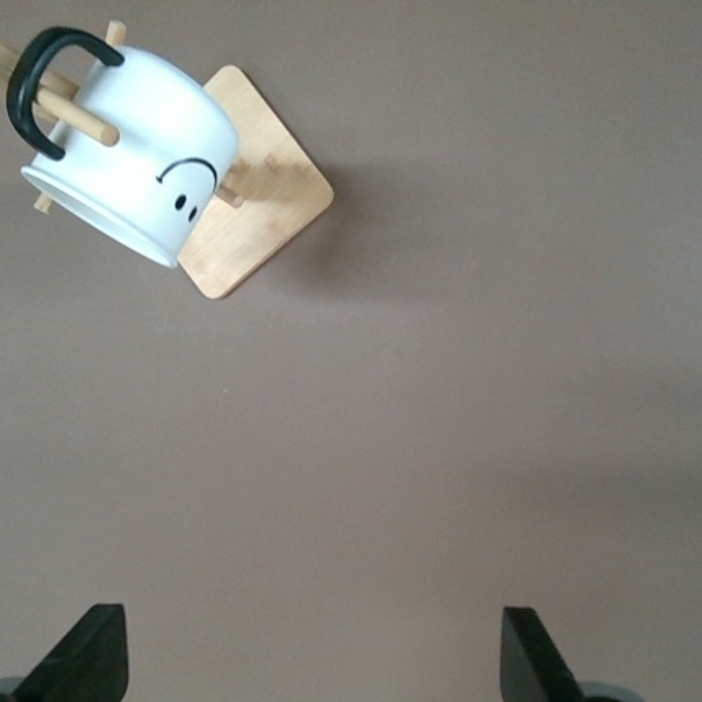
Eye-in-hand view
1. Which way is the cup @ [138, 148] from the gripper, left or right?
left
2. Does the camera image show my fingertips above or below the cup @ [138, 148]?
below
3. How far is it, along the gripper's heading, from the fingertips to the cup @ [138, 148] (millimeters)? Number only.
177
